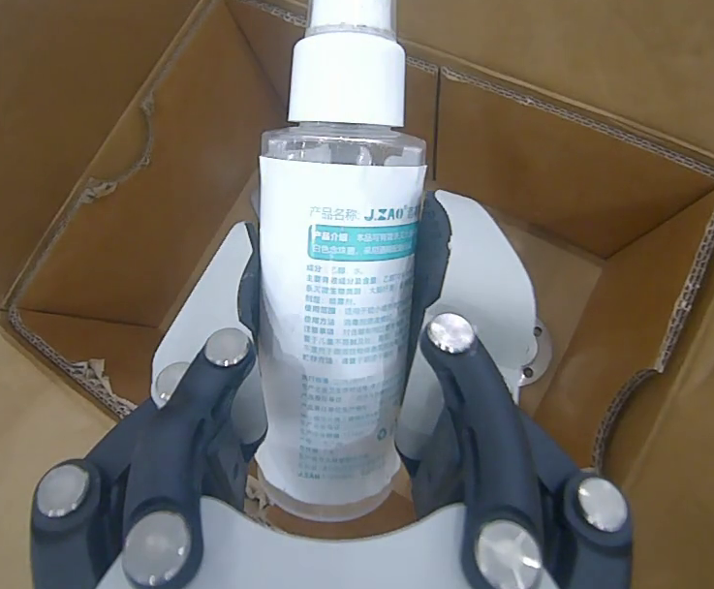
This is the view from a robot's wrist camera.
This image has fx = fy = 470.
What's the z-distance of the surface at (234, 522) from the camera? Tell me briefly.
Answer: I'd say 67 mm.
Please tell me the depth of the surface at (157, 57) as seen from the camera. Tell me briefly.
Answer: Somewhere near 245 mm.
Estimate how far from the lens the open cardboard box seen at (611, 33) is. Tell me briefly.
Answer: It's roughly 170 mm from the lens.
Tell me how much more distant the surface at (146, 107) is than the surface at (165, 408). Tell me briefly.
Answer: The surface at (146, 107) is 174 mm farther back.
